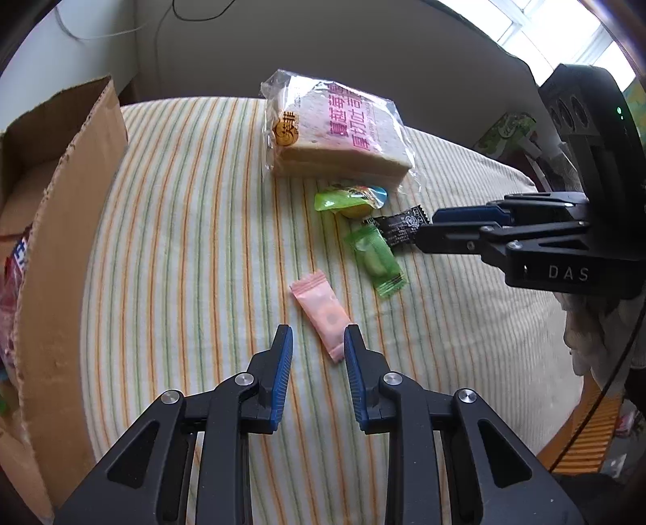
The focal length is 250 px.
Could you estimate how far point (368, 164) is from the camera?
0.153m

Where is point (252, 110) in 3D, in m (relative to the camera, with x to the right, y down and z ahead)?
(-0.055, -0.134, 0.176)

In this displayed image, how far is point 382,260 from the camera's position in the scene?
151 mm

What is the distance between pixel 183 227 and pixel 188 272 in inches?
1.11

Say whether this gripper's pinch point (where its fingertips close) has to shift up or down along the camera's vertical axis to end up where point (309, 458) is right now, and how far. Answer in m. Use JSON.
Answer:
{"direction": "down", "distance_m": 0.066}

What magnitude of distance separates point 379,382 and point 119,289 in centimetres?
13.7

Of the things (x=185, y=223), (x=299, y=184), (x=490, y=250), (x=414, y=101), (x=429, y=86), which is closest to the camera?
(x=490, y=250)

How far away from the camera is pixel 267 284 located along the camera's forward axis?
132 mm

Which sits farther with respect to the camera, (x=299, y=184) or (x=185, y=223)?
(x=299, y=184)

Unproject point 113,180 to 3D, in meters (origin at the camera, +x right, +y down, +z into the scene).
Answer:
(-0.144, -0.061, 0.123)

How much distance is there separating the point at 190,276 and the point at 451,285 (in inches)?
6.97

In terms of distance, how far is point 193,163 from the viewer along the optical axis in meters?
0.144

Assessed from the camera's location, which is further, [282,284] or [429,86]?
[429,86]

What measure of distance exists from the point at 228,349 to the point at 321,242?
8.1 centimetres

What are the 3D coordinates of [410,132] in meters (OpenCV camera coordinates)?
(0.101, -0.147, 0.228)

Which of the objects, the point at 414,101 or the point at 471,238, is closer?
the point at 471,238

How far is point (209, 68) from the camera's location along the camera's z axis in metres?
0.389

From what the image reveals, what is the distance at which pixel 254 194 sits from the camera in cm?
14.9

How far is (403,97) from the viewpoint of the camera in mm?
534

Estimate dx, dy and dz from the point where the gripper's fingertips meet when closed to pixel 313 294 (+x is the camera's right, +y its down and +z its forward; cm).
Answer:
(-0.2, -2.0, 0.3)

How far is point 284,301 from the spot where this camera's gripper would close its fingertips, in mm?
24

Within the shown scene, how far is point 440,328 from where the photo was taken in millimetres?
153

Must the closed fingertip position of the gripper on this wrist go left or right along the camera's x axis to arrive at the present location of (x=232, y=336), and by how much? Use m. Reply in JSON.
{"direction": "left", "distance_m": 0.043}

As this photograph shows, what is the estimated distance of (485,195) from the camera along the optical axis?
231 millimetres

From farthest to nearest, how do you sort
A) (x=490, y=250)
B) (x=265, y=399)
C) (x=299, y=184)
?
(x=299, y=184)
(x=490, y=250)
(x=265, y=399)

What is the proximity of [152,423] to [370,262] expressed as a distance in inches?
5.44

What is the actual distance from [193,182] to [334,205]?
0.302 feet
